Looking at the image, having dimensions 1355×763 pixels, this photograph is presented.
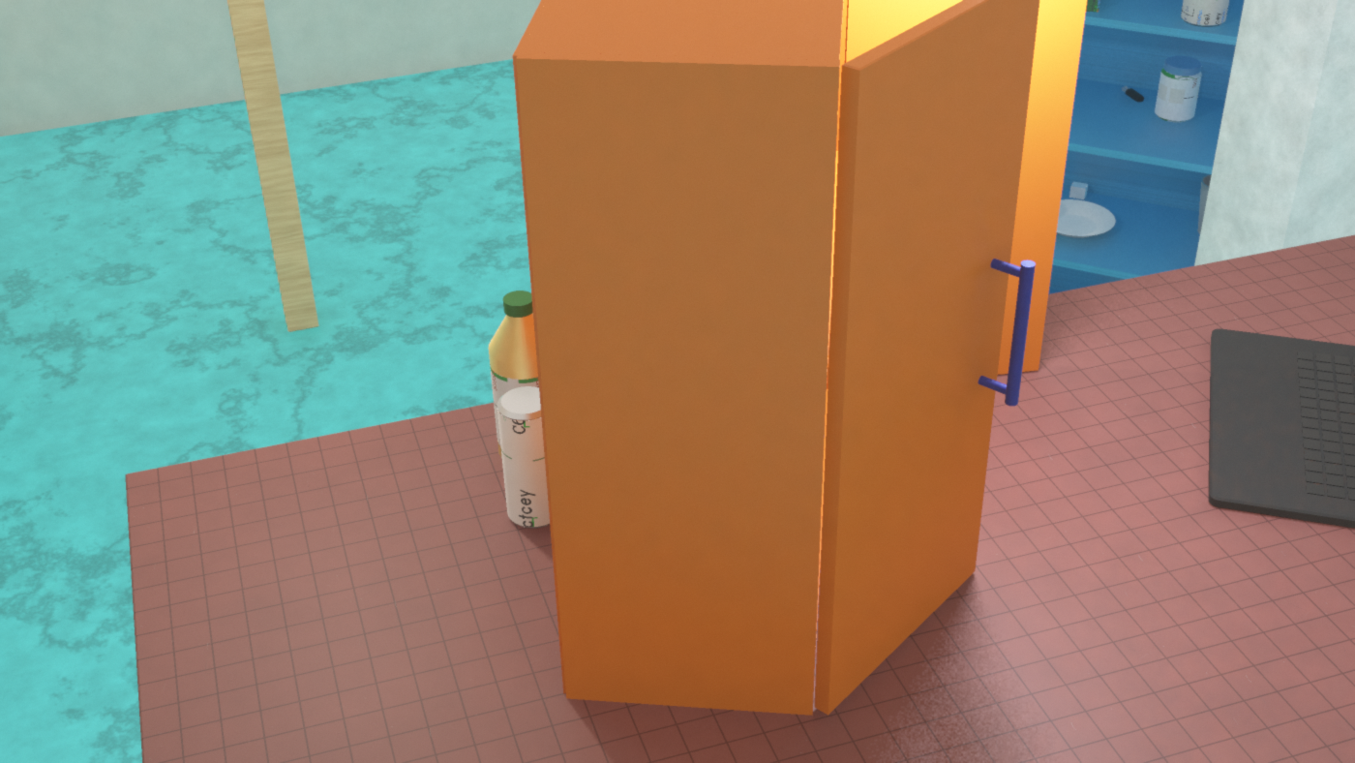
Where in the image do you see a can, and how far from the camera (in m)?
(524, 457), 1.461 m

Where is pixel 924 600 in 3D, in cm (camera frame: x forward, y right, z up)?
(137.5, 21.6, -19.2)

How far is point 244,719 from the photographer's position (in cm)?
130.9

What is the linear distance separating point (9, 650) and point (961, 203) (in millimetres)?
1945

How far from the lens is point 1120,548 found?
1.47 m

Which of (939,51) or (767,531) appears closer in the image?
(939,51)

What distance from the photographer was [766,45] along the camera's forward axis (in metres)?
1.02

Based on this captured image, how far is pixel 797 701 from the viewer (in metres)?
1.29

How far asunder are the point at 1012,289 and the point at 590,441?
2.153 ft

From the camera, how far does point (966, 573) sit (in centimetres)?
143.0

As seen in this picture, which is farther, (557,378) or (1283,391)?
(1283,391)

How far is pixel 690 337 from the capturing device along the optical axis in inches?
43.72

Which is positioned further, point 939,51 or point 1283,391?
point 1283,391

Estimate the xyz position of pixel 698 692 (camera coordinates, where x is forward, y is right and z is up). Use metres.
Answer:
(1.302, 0.017, -0.258)

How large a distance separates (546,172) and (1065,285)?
2.48 metres

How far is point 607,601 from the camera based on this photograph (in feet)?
4.13

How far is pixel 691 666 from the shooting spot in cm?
128.7

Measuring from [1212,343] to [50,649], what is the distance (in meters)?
1.83
